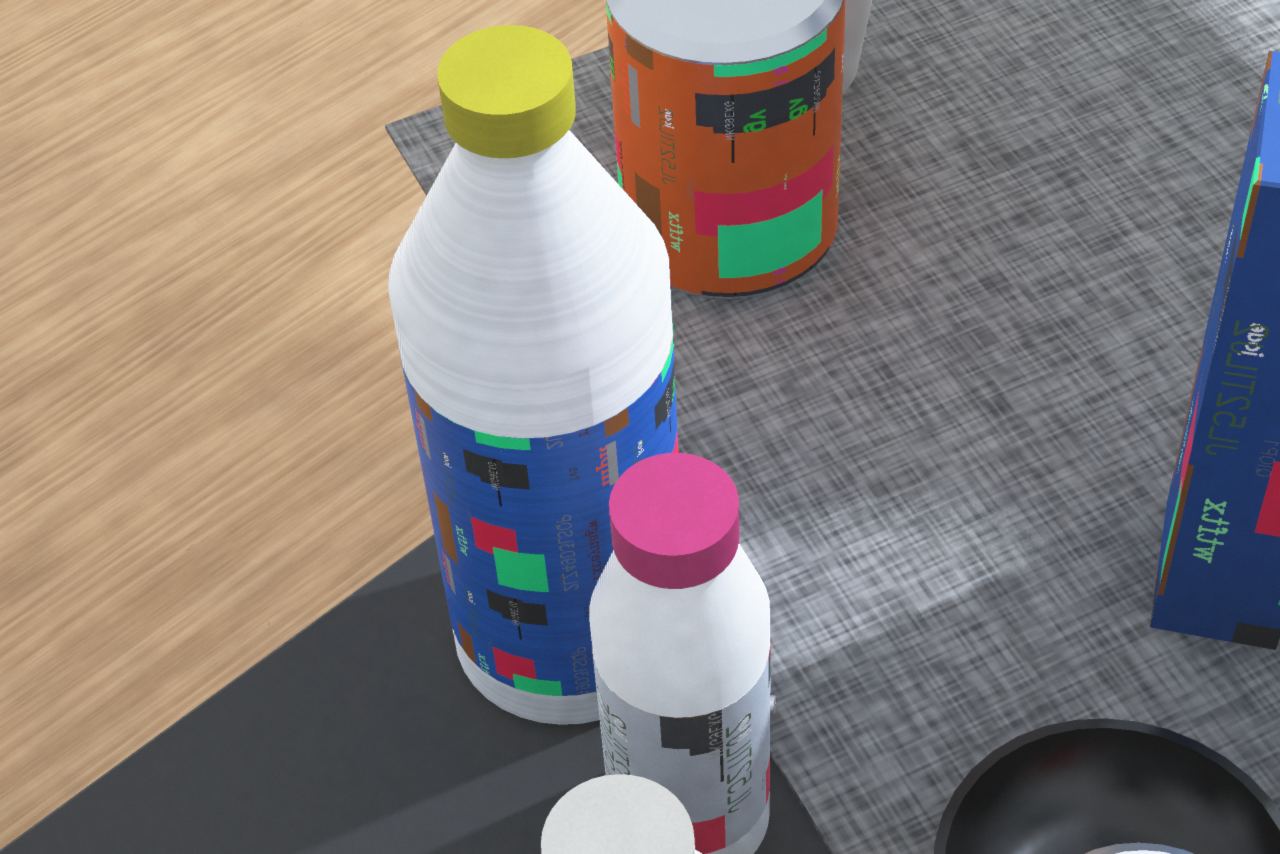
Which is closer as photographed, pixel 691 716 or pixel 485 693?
pixel 691 716

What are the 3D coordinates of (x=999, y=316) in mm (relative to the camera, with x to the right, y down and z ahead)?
(118, -36, 727)

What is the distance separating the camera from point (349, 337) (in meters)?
1.59

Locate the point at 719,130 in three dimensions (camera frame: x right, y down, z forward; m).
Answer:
(0.024, -0.091, 0.675)

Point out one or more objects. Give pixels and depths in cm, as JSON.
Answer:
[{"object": "bottle", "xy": [528, 367], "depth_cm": 51.7}]

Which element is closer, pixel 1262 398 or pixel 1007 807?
pixel 1262 398

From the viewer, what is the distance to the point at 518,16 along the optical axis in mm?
1818

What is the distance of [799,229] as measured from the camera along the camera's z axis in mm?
718

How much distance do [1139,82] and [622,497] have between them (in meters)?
0.37

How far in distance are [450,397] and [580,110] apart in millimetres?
291

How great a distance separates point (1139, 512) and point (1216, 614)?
0.167 ft

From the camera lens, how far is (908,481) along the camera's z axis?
68.5 cm

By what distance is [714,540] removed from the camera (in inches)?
19.76

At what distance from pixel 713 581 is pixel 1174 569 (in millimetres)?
171

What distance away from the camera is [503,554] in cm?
57.4

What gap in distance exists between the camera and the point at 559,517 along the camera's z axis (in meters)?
0.56

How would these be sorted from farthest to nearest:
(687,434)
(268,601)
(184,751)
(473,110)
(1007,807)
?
(268,601), (687,434), (184,751), (1007,807), (473,110)

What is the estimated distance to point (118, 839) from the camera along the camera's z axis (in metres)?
0.62
